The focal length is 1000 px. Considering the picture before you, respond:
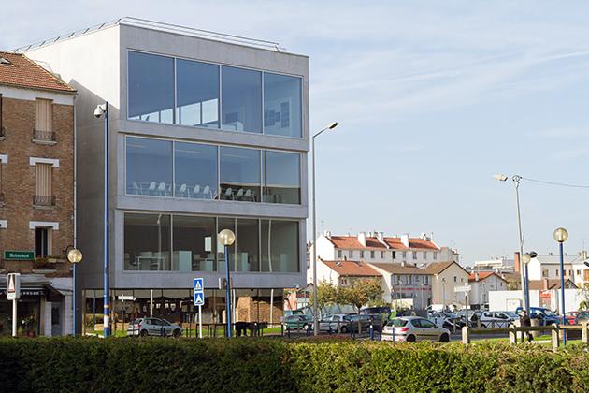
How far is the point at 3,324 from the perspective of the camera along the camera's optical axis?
42.8 metres

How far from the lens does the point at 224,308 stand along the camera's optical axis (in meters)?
49.2

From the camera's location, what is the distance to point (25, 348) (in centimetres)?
1933

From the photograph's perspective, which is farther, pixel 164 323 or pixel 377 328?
pixel 377 328

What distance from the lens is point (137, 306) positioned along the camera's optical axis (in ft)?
152

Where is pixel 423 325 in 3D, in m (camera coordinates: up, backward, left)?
(-6.49, -50.28, -6.49)

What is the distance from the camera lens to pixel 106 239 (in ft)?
131

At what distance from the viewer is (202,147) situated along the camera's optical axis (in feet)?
156

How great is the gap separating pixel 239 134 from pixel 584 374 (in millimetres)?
36785

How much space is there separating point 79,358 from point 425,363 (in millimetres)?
7217

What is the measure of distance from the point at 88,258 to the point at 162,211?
4.14 meters

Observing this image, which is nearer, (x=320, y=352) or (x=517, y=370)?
(x=517, y=370)

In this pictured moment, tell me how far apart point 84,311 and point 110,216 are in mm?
4671

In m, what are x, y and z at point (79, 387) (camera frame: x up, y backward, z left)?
(-3.56, -18.53, 4.00)

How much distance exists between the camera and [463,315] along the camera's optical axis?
251 ft

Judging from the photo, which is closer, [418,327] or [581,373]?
[581,373]

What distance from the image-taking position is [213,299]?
160 feet

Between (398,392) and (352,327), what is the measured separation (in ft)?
134

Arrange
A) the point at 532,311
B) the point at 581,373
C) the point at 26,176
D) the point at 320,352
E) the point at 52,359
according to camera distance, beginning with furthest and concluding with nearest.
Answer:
the point at 532,311
the point at 26,176
the point at 52,359
the point at 320,352
the point at 581,373

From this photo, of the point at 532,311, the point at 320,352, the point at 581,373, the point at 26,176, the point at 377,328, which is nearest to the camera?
the point at 581,373

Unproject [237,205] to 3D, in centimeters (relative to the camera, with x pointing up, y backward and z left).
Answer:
(-43, -4850, 276)

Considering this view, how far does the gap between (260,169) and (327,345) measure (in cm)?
3369

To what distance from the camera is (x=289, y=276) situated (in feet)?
166
